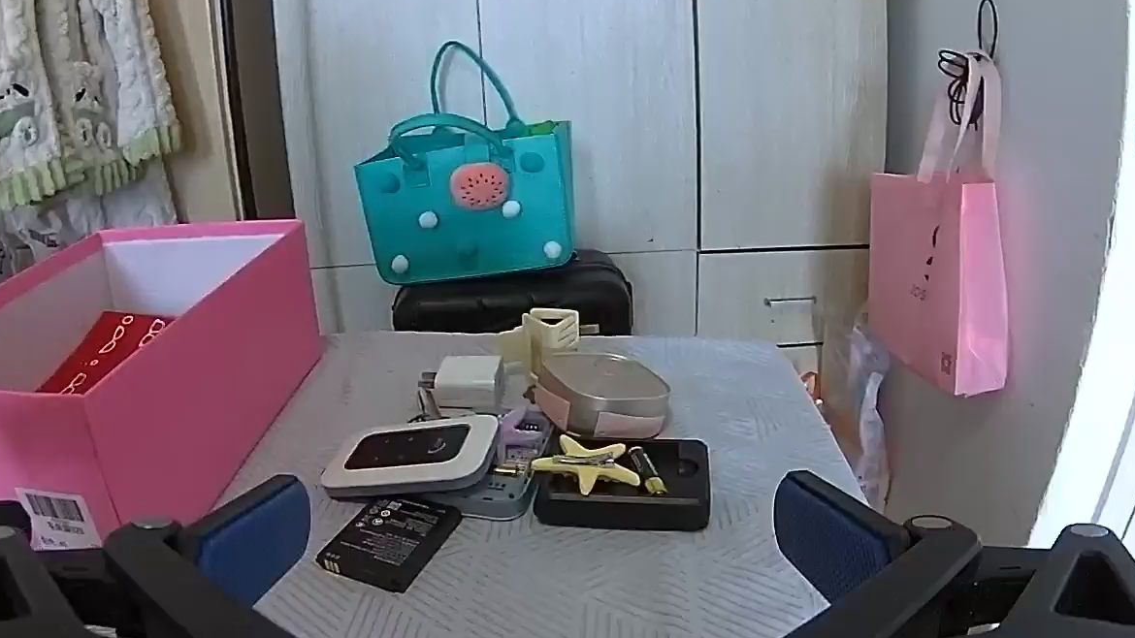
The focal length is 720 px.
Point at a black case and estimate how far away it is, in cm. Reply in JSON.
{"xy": [590, 287], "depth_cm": 108.3}
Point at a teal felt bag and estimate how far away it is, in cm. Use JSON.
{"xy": [455, 200], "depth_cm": 104.0}
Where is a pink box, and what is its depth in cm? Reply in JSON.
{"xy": [164, 431], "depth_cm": 32.1}
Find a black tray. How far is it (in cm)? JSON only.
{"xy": [617, 505], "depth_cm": 34.5}
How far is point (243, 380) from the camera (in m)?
0.413
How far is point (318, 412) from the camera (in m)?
0.470
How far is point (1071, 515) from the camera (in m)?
0.659
